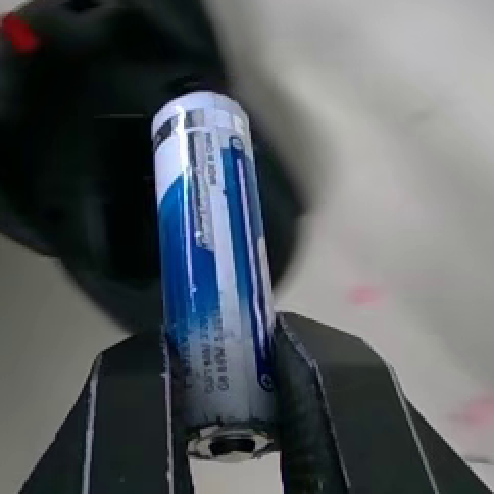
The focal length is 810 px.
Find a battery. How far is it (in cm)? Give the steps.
Position in the image: (217, 301)
Edges: (161, 281), (267, 272)
Apparent size = √((267 - 161)² + (281 - 272)²) = 106 px
Actual size ≈ 1.4 cm
Distance = focal length · actual size / apparent size = 810 · 1.4 / 106 = 10.7 cm
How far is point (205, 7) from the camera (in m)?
0.20
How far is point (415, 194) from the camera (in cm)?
19.1
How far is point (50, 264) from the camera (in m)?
0.21
